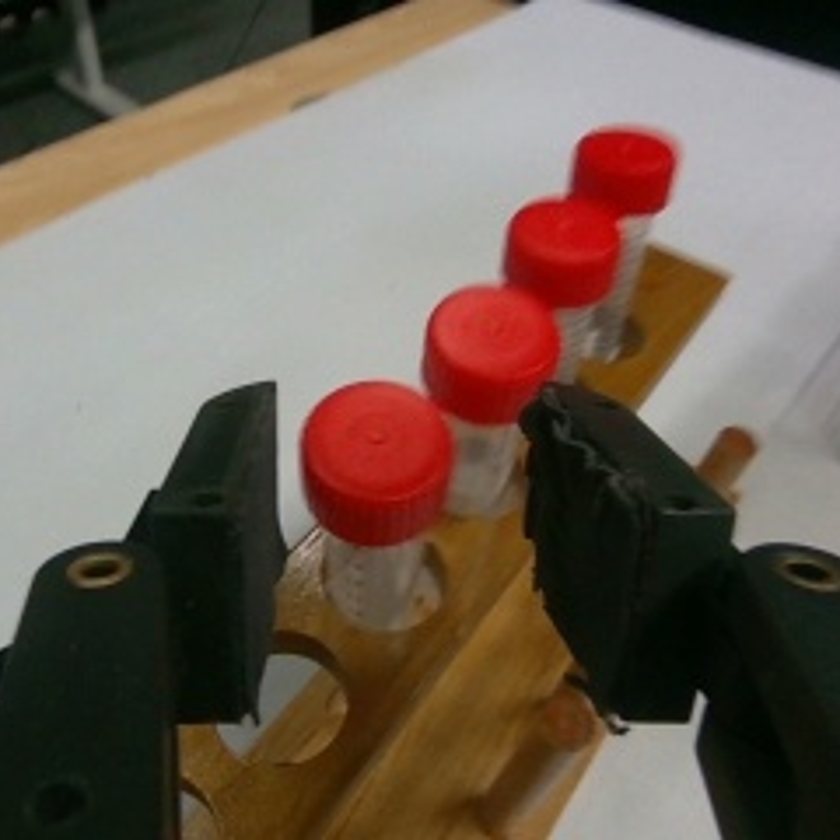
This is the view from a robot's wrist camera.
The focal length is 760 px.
In reality, the red screw cap near (561,260) is 2 cm wide.
Seen from the camera, the red screw cap near (561,260) lies at a depth of 13 cm.
